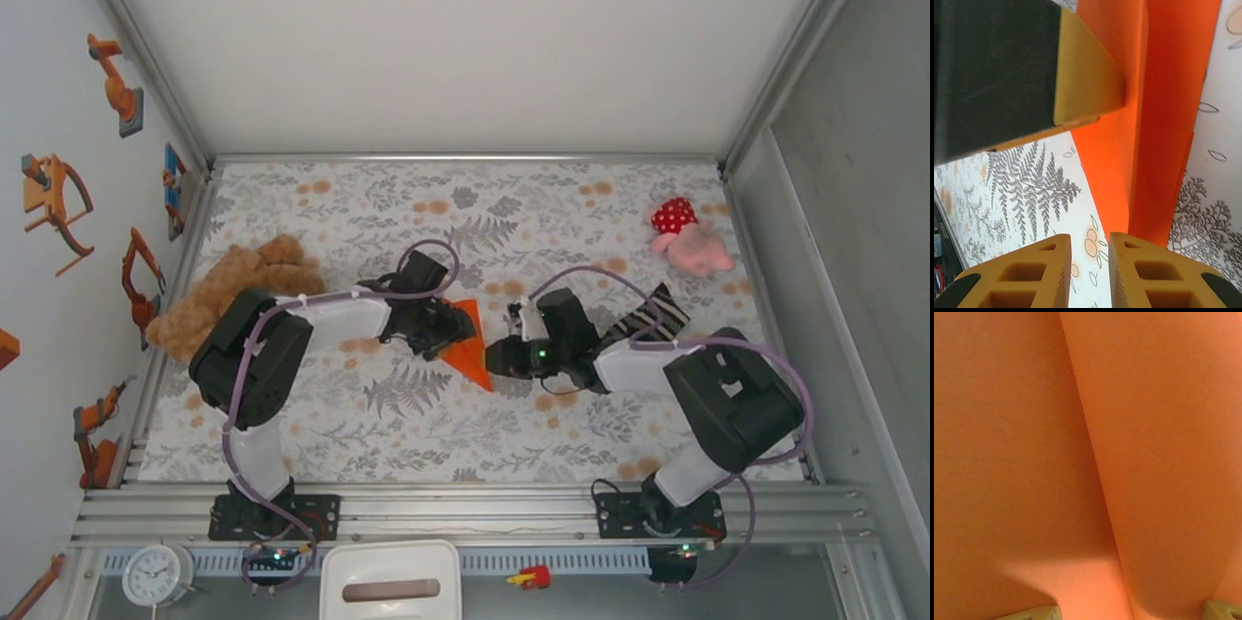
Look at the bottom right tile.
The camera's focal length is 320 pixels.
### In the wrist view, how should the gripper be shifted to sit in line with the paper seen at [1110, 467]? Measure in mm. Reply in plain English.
Needs 5 mm to the left and 47 mm up to point at the paper seen at [1110, 467].

